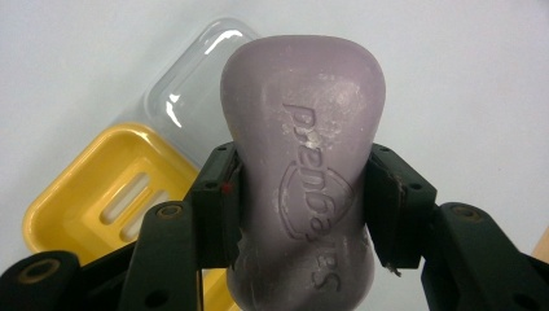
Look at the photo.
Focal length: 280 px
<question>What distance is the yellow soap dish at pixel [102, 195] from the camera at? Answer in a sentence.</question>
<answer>The camera sees the yellow soap dish at pixel [102, 195] at a depth of 18.4 cm.</answer>
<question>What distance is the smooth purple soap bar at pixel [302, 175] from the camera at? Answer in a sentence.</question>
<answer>The camera sees the smooth purple soap bar at pixel [302, 175] at a depth of 7.2 cm.</answer>
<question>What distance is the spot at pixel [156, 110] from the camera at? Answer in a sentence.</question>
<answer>The camera sees the spot at pixel [156, 110] at a depth of 19.9 cm.</answer>
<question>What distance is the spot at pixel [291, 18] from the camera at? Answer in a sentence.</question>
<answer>The camera sees the spot at pixel [291, 18] at a depth of 21.2 cm.</answer>
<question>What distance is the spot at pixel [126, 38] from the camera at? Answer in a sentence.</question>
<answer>The camera sees the spot at pixel [126, 38] at a depth of 20.0 cm.</answer>
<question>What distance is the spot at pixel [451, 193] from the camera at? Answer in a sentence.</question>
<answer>The camera sees the spot at pixel [451, 193] at a depth of 21.5 cm.</answer>
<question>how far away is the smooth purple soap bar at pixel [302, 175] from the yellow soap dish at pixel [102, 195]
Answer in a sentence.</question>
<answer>The distance of the yellow soap dish at pixel [102, 195] from the smooth purple soap bar at pixel [302, 175] is about 16.6 cm.</answer>
